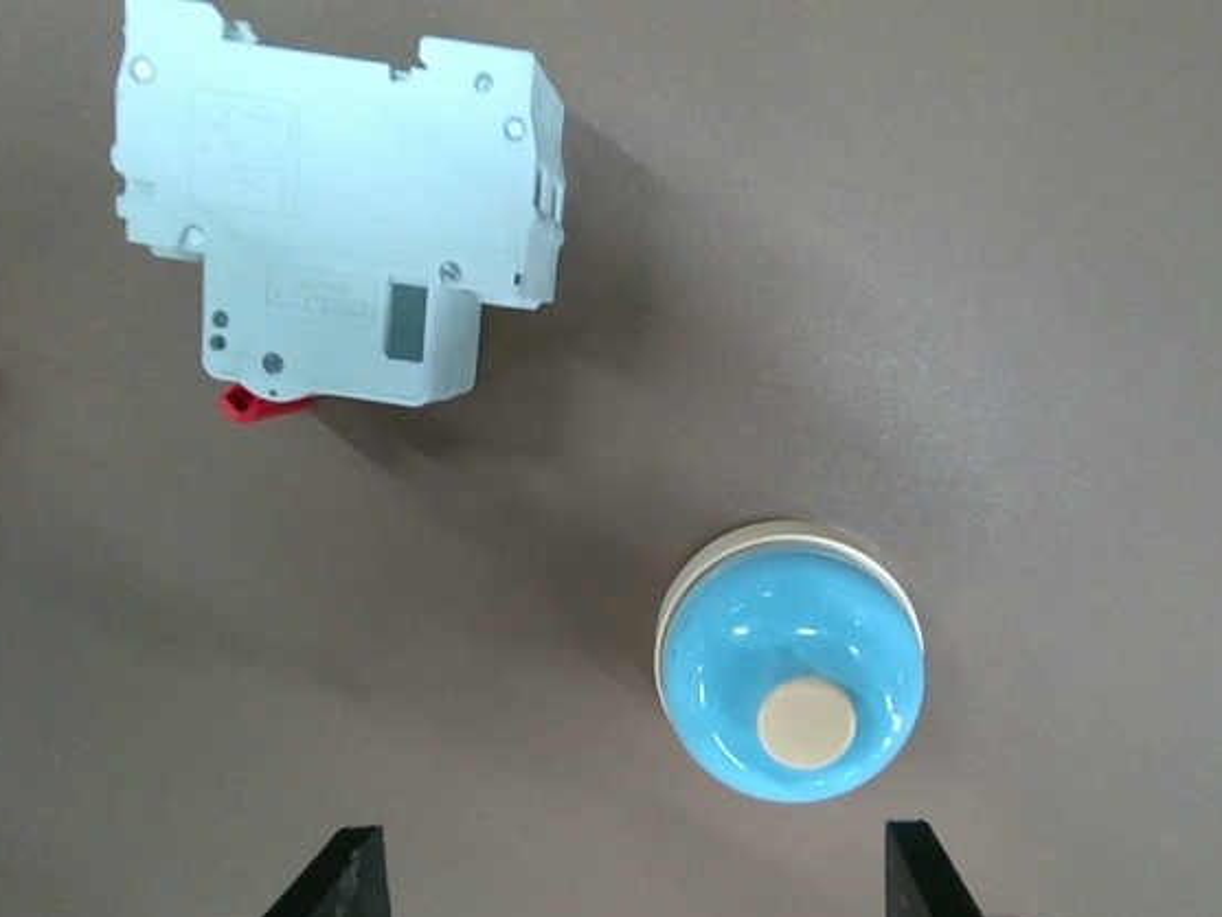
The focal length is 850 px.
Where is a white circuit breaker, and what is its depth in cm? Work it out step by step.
Location: (358, 202)
Edges: (313, 393), (351, 59)
Size in pixels = √((351 − 313)² + (393 − 59)²) = 336 px
Physical size ≈ 6.0 cm
Distance from the camera = focal length × physical size ÷ size in pixels = 850 × 6.0 ÷ 336 = 15.2 cm
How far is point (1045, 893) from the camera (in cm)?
22.4
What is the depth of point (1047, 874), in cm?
22.2
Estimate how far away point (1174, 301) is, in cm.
18.9
